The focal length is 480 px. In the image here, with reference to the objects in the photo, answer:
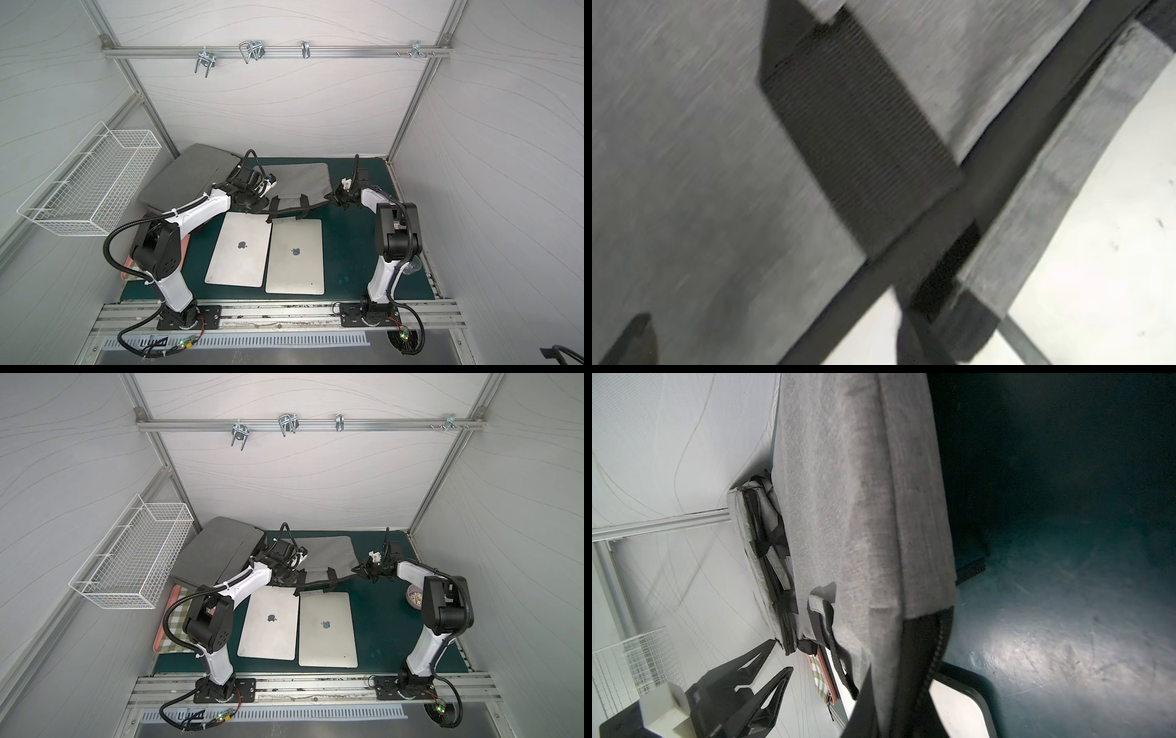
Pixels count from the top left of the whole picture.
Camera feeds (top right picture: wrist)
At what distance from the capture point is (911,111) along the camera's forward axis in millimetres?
138

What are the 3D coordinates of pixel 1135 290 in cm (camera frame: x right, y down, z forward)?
(8.2, 3.1, 19.9)

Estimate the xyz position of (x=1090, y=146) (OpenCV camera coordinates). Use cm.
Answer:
(6.2, -1.3, 17.0)

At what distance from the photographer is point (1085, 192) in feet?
0.635

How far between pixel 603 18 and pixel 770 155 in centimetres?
6.9

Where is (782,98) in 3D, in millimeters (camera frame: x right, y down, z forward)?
(-29, -22, 134)

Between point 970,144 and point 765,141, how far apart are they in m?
0.059

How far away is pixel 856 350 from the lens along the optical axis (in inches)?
7.67

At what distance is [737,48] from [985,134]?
0.075 metres

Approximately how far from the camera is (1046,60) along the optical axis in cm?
14.4

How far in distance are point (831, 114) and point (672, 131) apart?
0.161ft

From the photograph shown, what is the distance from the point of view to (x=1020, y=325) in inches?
7.78

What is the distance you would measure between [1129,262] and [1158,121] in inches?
1.85

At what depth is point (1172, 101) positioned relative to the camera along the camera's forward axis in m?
0.193

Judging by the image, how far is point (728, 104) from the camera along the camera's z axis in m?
0.135

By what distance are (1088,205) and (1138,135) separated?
2.9 cm

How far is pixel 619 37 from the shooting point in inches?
5.27

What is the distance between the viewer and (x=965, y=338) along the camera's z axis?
0.170 meters
